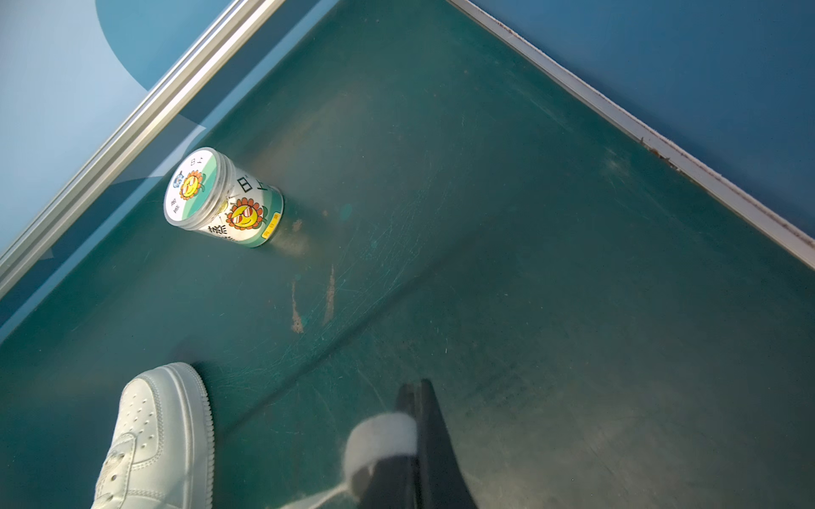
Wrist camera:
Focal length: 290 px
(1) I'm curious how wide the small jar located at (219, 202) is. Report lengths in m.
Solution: 0.07 m
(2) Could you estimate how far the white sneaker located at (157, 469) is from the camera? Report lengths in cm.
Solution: 25 cm
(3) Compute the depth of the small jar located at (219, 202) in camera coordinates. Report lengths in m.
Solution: 0.29 m
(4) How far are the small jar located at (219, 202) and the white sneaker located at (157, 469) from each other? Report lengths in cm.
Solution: 23 cm
